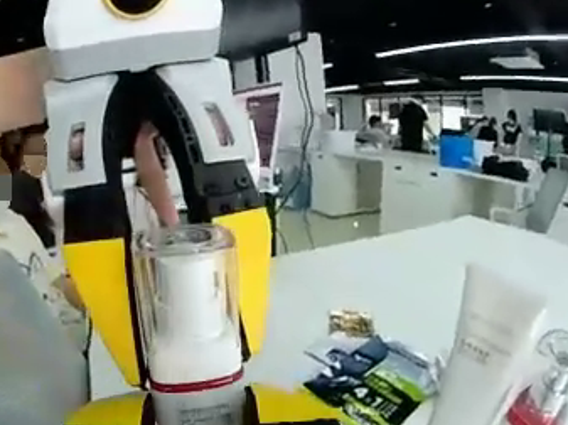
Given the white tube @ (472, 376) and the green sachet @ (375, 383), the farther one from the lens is the green sachet.
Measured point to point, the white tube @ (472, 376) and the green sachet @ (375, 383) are 0.194 meters apart.
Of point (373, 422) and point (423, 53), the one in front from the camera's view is point (373, 422).
